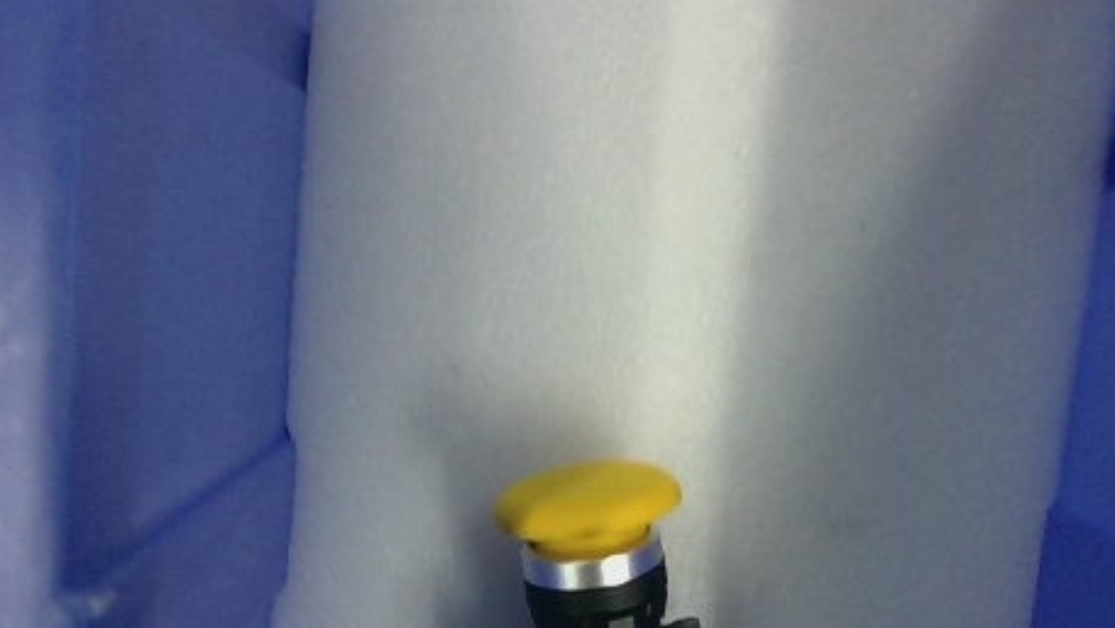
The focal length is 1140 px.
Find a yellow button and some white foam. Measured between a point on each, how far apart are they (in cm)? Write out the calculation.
Yellow button: pixel (592, 509), depth ≈ 22.5 cm
White foam: pixel (707, 125), depth ≈ 24.7 cm
Gap in the image plane ≈ 8.4 cm
Depth gap = 24.7 - 22.5 = 2.2 cm
Total distance = √(gap in the image plane² + depth gap²) = √(8.4² + 2.2²) = 8.7 cm
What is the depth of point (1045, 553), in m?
0.27
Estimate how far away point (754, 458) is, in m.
0.26
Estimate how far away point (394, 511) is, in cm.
25.0
